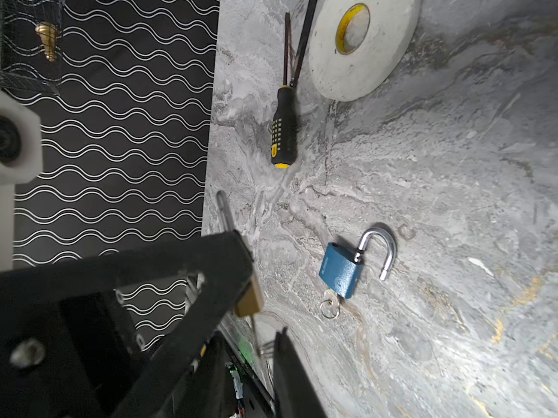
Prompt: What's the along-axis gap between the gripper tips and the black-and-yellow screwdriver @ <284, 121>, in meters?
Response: It's 0.276 m.

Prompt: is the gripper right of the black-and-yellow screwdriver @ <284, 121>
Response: No

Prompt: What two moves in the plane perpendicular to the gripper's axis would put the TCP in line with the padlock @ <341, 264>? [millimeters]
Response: Move the gripper 88 mm to the right and 91 mm down.

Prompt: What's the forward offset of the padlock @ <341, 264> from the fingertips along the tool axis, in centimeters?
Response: 14.3 cm forward.

